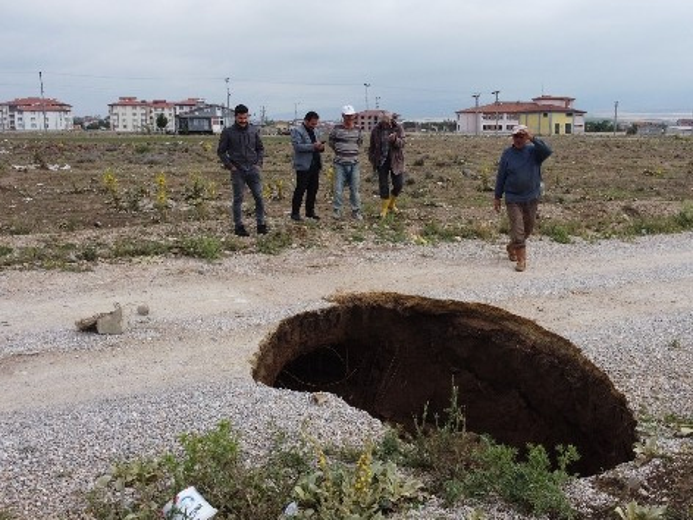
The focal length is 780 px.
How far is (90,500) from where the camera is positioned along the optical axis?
14.2 feet

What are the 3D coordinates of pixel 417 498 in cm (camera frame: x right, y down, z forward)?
(41, 138, 449)

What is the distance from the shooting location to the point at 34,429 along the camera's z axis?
17.6ft

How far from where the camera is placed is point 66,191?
18555mm

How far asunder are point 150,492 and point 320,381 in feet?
14.0

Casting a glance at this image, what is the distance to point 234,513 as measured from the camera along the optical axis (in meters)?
4.21

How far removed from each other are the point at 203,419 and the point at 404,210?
942 centimetres

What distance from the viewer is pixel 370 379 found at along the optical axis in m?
8.66

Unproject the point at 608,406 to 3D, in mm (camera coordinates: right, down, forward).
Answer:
(2172, 1212, 6321)

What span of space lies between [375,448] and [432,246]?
6575 mm

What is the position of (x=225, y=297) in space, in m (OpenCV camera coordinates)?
(-1.33, 0.41, 8.63)

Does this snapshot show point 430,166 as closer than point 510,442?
No

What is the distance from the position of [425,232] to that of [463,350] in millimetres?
4145

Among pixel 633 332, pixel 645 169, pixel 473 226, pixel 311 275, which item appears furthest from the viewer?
pixel 645 169

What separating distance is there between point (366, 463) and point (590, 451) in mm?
3195

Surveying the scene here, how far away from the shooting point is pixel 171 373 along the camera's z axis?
6.44 meters

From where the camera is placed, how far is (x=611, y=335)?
7.37 meters

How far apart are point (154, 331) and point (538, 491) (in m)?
4.31

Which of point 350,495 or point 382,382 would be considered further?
point 382,382

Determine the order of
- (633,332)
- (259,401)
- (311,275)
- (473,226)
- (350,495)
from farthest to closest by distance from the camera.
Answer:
(473,226) → (311,275) → (633,332) → (259,401) → (350,495)

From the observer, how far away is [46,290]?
8.85m

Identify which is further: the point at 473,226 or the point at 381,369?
the point at 473,226

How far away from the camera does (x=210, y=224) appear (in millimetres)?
12790
